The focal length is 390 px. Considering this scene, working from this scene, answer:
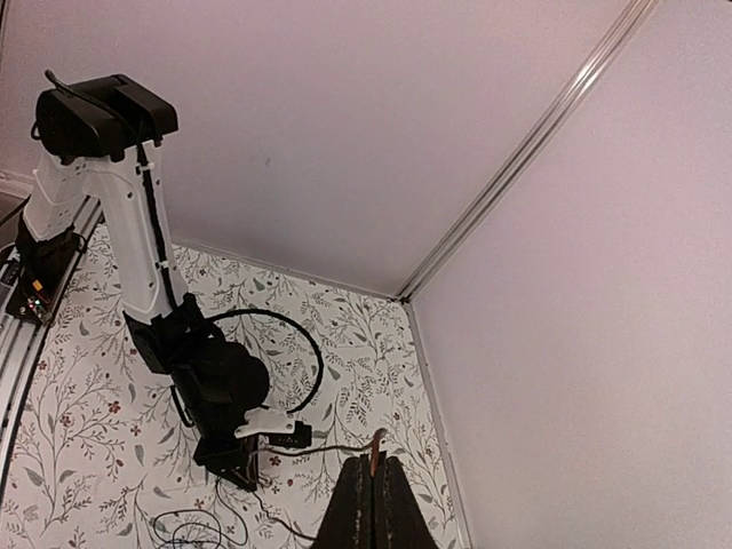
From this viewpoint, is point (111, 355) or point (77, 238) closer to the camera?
point (111, 355)

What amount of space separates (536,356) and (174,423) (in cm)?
57.6

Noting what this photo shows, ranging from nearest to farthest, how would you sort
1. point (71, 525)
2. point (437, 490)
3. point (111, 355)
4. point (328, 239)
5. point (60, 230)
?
point (71, 525), point (60, 230), point (111, 355), point (437, 490), point (328, 239)

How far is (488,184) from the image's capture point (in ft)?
2.566

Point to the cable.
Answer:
(326,450)

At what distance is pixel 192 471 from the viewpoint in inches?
17.68

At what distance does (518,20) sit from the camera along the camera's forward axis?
1.748ft

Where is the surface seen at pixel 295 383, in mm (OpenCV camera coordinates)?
(-122, 191, 637)

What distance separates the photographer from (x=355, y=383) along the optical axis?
0.701m

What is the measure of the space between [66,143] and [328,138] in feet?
1.528

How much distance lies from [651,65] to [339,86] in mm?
548

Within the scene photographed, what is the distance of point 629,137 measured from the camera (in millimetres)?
517

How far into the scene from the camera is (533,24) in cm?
54.0

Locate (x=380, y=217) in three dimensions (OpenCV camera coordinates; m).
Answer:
(0.027, -0.112, 0.814)

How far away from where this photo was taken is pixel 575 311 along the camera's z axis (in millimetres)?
555

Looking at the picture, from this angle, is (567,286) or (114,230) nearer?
(114,230)

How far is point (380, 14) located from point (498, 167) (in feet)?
1.294

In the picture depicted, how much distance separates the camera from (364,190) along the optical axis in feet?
2.488
